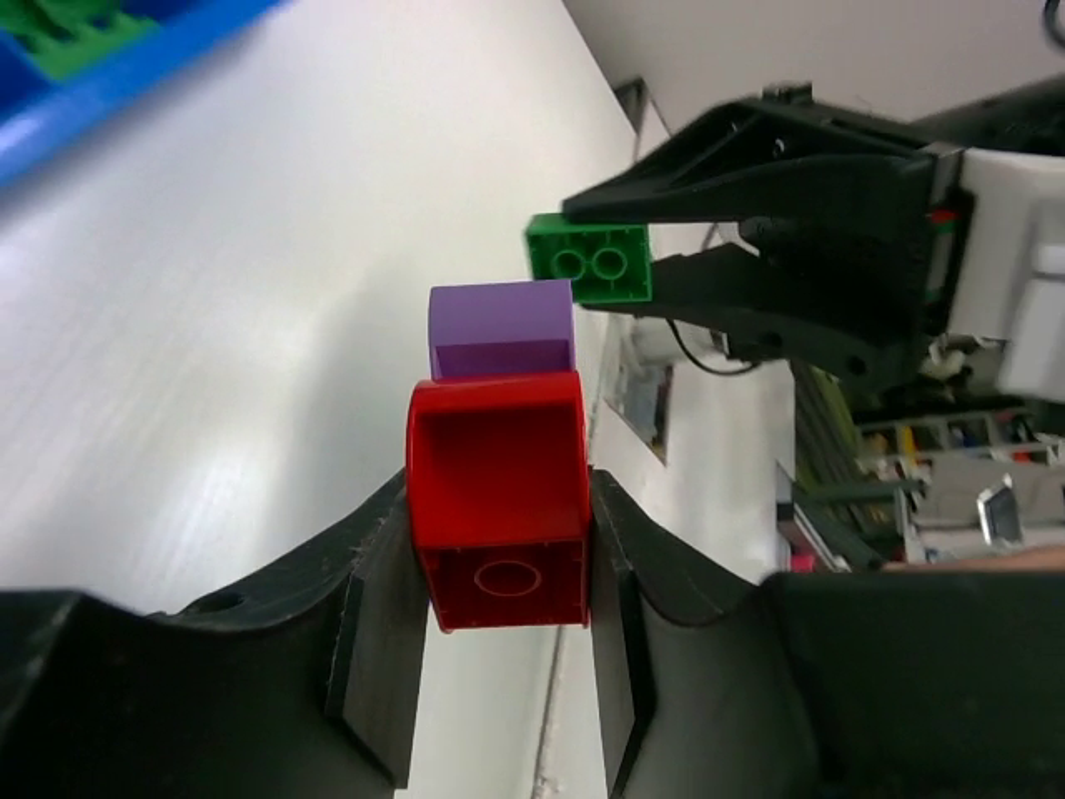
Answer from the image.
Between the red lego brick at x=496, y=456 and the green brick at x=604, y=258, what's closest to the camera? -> red lego brick
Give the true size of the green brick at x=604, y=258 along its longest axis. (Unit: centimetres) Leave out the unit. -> 4.6
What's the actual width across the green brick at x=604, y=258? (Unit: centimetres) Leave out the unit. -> 3.0
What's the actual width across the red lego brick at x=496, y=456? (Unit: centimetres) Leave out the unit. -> 3.3
